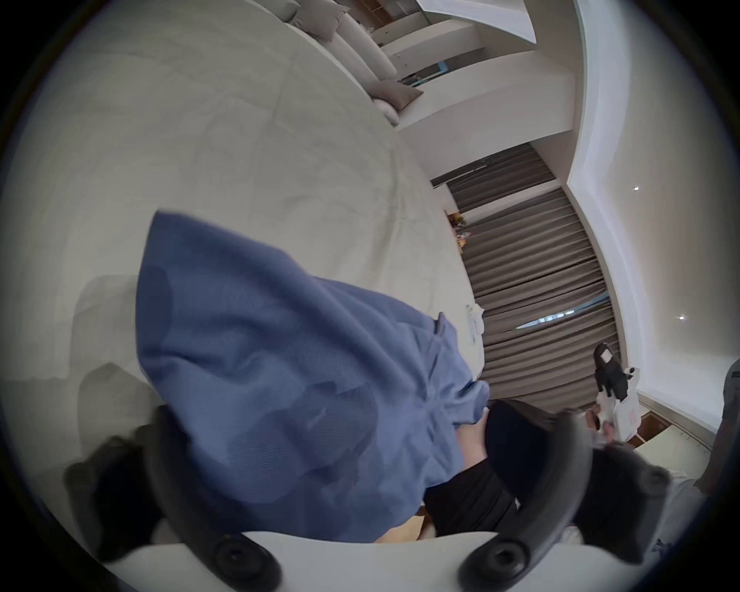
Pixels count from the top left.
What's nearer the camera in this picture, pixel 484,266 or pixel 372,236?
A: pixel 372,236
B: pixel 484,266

A

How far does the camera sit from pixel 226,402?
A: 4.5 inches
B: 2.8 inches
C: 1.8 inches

B

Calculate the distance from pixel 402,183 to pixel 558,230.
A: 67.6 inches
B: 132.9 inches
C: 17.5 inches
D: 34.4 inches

B

